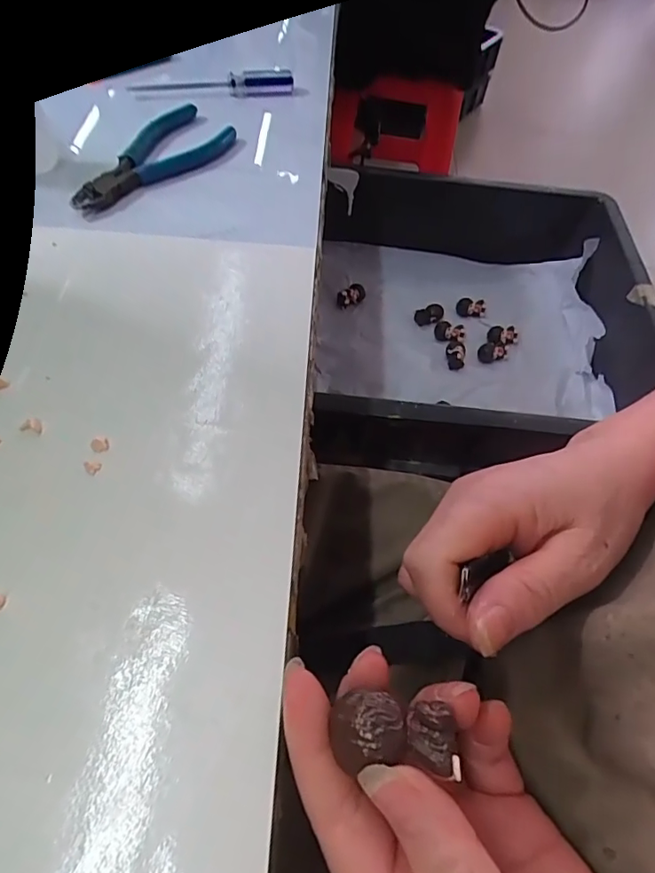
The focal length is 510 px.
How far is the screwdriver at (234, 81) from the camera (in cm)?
38.8
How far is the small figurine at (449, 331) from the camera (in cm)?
68.2
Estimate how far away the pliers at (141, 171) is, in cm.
32.7
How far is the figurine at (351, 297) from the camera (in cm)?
69.8
